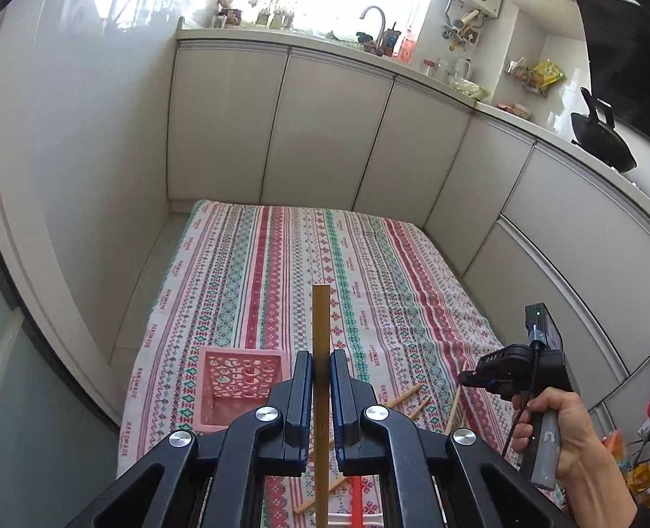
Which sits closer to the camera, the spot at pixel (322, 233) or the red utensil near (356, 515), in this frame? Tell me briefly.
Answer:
It's the red utensil near (356, 515).
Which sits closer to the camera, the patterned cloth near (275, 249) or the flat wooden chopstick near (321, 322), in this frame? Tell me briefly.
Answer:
It's the flat wooden chopstick.
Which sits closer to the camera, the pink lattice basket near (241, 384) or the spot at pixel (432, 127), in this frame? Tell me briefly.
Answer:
It's the pink lattice basket near (241, 384).
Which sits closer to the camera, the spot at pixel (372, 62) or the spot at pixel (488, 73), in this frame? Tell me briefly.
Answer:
It's the spot at pixel (372, 62).
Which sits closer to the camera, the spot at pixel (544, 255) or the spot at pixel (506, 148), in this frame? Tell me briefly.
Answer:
It's the spot at pixel (544, 255).
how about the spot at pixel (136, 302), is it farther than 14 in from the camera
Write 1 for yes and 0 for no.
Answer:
1
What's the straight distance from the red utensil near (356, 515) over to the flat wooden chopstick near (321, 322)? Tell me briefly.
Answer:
9.7 in
